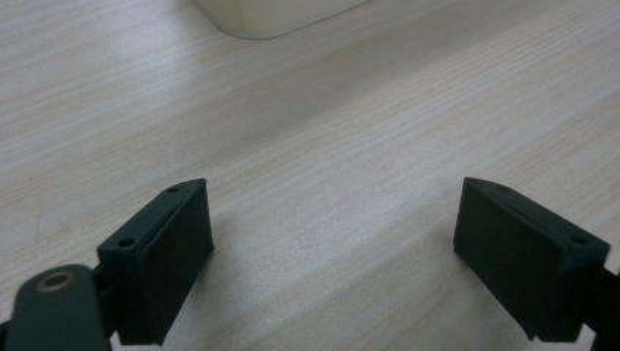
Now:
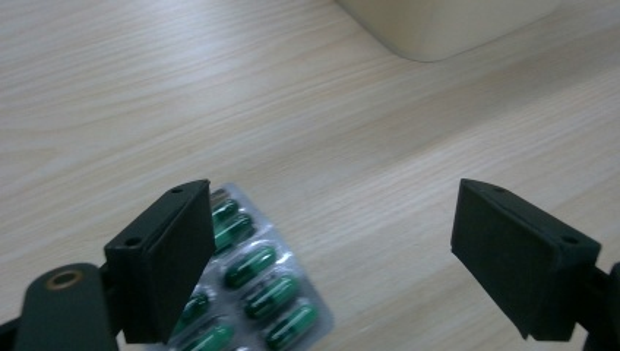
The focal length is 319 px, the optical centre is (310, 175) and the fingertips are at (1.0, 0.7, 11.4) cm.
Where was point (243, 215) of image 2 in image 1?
out of view
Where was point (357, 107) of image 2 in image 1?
[151, 104]
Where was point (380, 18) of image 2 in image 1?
out of view
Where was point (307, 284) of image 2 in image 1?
out of view
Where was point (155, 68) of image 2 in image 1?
out of view
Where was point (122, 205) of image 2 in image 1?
out of view
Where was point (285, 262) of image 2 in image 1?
out of view
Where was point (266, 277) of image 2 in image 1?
out of view
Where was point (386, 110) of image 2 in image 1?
[190, 106]
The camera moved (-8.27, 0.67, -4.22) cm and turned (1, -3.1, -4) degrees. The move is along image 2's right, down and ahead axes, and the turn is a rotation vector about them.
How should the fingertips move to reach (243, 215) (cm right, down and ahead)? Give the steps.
Same point in image 1: out of view, so can't triangulate
Estimated depth ≈ 13.4 cm
Right of the camera = (x - centre x) × depth / focal length = (243 - 310) × 13.4 / 319 = -2.8 cm
Down from the camera = (y - centre y) × depth / focal length = (215 - 175) × 13.4 / 319 = 1.7 cm
Offset = (right, down, depth) - fingertips = (-2.8, 1.7, 13.4) - (1.0, 0.7, 11.4) = (-3.8, 1.0, 2.0) cm
Between the fingers? no
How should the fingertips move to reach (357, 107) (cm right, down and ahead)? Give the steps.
Same point in image 1: (151, 104)
Lens distortion: small
With the camera's turn undone = (151, 104) rotated by (-1, 3.1, 4) degrees = (177, 101)
Parallax in x = 177 - 357 = -180 px
Pixels from centre = 177 - 310 = -133 px
Depth = (focal length × move right - pixels from centre × move ahead) / parallax = (319 × (-8.27) - (-133) × (-4.22)) / (-180) = (-2638.13 - 561.26) / (-180) = -3199.39 / (-180) = 17.8 cm
Right of the camera = (x - centre x) × depth / focal length = (357 - 310) × 17.8 / 319 = 2.6 cm
Down from the camera = (y - centre y) × depth / focal length = (107 - 175) × 17.8 / 319 = -3.8 cm
Offset = (right, down, depth) - fingertips = (2.6, -3.8, 17.8) - (1.0, 0.7, 11.4) = (1.6, -4.5, 6.4) cm
Between the fingers? no
